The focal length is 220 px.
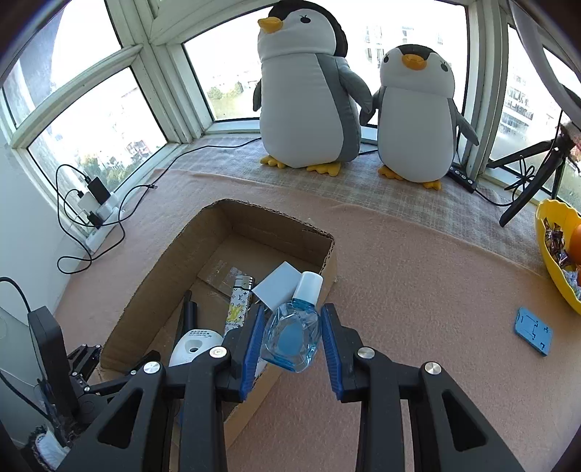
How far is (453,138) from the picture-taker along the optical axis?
220 mm

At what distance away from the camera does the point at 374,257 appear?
0.246 metres

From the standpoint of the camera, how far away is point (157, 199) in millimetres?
426

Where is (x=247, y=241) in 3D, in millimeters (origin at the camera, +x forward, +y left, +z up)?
(290, 58, 15)

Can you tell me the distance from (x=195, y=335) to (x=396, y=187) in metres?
0.327

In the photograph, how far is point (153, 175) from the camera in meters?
0.500

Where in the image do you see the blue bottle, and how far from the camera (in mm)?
(292,332), 105 mm

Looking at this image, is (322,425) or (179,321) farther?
(179,321)

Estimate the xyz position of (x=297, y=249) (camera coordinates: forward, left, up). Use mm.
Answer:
(248, -6, 4)

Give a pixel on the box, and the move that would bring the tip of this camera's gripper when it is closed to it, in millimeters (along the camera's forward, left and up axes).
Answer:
(152, 290), offset (94, 163, -8)

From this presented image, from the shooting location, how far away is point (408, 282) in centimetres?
22.0

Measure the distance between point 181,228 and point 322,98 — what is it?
0.304 meters

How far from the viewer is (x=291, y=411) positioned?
171mm

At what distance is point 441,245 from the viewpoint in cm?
23.4

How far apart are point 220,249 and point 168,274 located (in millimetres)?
79

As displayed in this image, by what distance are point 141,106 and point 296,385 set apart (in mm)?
744

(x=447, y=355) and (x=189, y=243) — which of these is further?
(x=189, y=243)

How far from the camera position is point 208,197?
0.375 metres

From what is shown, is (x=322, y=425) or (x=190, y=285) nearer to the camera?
(x=322, y=425)

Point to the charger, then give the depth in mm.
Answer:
[277, 288], 213 mm
